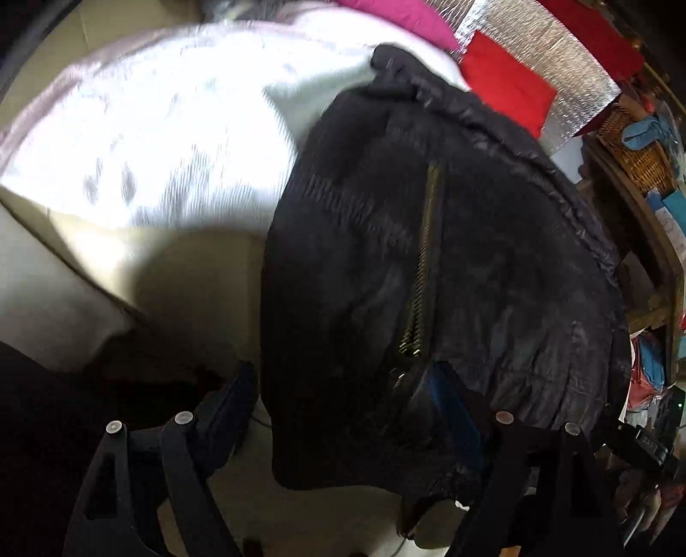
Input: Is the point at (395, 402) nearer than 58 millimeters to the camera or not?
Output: No
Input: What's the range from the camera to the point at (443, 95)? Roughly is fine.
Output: That's 17 centimeters.
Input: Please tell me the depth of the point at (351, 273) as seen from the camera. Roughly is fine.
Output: About 11 centimeters from the camera.
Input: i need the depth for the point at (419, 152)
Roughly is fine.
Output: 14 centimeters, roughly.
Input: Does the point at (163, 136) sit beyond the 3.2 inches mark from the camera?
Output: Yes
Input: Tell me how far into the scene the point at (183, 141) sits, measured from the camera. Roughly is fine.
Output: About 10 centimeters from the camera.
